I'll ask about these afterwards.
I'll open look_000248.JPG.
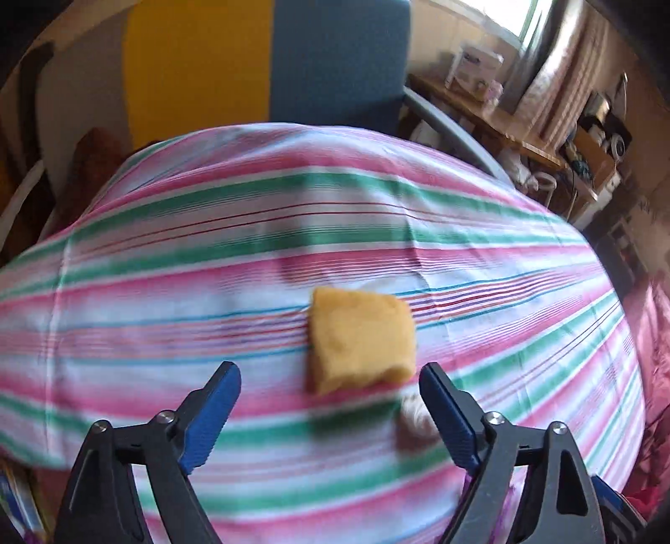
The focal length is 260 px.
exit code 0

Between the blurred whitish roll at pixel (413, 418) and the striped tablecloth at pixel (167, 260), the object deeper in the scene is the striped tablecloth.
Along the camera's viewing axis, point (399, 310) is 164 mm out.
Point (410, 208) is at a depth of 222 mm.
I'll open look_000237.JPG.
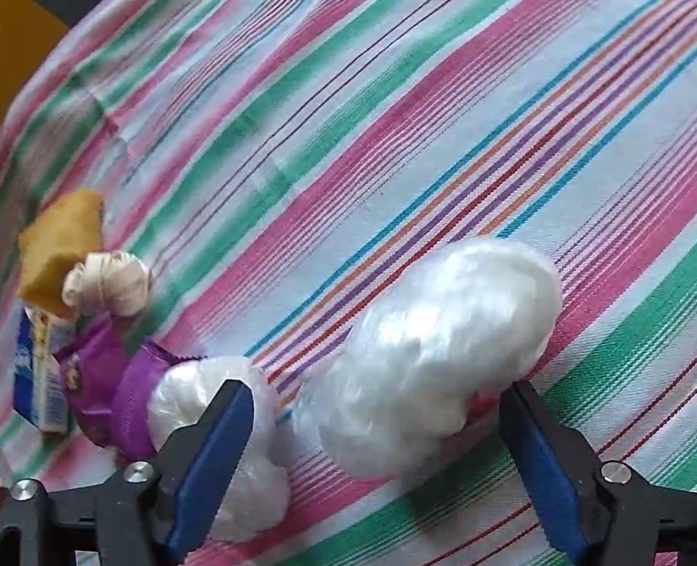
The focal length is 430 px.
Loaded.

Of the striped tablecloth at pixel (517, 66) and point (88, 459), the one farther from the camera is point (88, 459).
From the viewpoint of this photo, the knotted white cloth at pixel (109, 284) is 183 mm away.
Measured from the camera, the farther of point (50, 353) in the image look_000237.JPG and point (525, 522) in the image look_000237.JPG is point (50, 353) in the image look_000237.JPG.
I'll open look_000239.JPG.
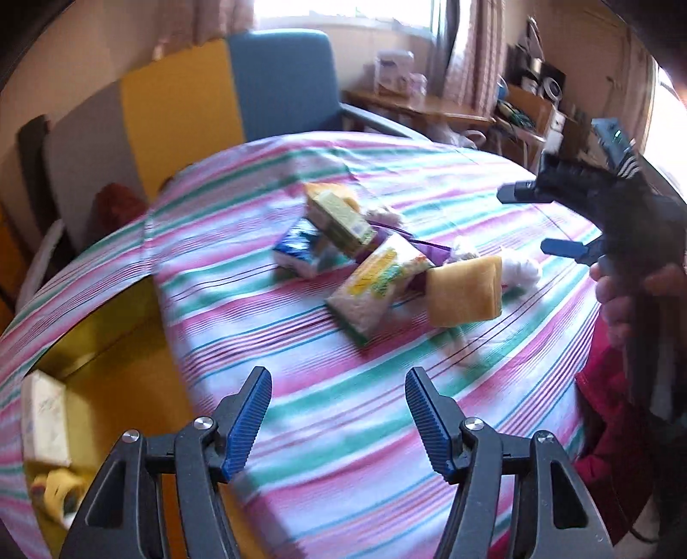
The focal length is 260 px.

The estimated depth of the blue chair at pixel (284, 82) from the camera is 643 mm.
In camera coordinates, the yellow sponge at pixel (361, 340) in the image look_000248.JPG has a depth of 142 mm.
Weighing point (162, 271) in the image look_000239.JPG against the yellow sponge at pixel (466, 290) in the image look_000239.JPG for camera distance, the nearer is the yellow sponge at pixel (466, 290) in the image look_000239.JPG.
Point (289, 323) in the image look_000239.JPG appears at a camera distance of 242 mm.
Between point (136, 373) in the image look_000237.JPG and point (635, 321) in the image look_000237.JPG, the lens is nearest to point (635, 321) in the image look_000237.JPG.
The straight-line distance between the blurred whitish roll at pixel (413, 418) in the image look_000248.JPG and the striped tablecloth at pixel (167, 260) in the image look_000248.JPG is 210 mm.
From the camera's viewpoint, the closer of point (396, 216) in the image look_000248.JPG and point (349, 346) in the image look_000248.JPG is point (349, 346) in the image look_000248.JPG.
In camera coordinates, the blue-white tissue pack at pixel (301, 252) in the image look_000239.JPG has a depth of 265 mm.
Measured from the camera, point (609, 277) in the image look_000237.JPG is 110 mm away.
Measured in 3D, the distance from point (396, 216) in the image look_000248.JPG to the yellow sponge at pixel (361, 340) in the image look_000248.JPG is 122 mm.
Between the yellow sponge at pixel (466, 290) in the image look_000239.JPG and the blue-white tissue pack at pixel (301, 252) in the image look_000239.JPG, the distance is 163 mm.
